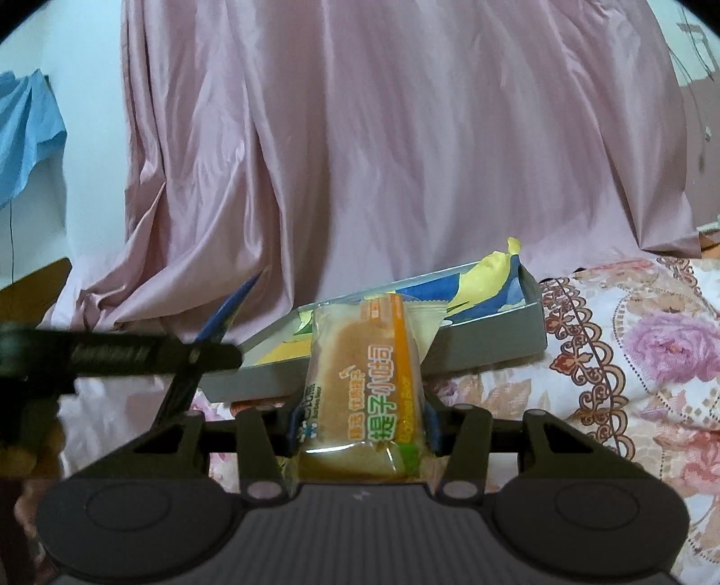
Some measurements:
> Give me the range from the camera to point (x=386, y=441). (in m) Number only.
0.097
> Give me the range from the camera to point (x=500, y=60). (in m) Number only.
0.360
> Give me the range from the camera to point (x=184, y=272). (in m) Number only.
0.415
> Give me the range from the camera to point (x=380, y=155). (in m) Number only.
0.501
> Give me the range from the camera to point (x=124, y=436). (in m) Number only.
0.336
